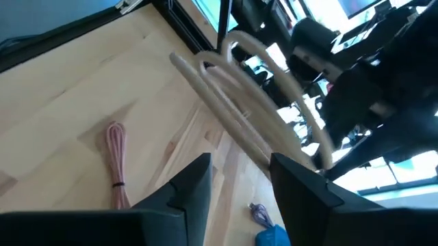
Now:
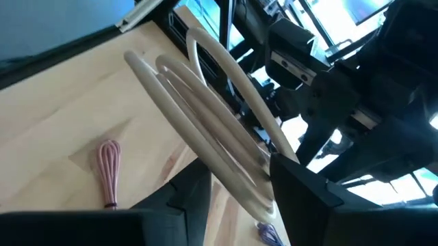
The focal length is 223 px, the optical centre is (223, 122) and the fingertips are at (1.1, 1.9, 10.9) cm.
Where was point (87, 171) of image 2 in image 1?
[95, 151]
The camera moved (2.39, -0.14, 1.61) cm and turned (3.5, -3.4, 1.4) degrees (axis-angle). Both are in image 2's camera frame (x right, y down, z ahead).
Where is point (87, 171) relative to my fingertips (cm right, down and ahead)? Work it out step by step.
In image 1: (95, 151)
Lens distortion: small
Corrected for the turn = (95, 151) rotated by (-3.5, 3.4, -1.4) degrees = (112, 167)
Disparity in x = 112 - 87 = 25 px
Pixels from centre = 112 - 223 = -111 px
Depth = (focal length · move right - pixels from centre · move ahead) / disparity = (223 · 2.39 - (-111) · 1.61) / 25 = (532.97 - (-178.71)) / 25 = 711.68 / 25 = 28.5 cm
Right of the camera ≈ -17.6 cm
Down from the camera ≈ 6.3 cm
Offset = (right, down, depth) - fingertips = (-17.6, 6.3, 28.5) - (1.1, 1.9, 10.9) = (-18.7, 4.4, 17.6) cm
Would the fingertips close on that exact spot? no
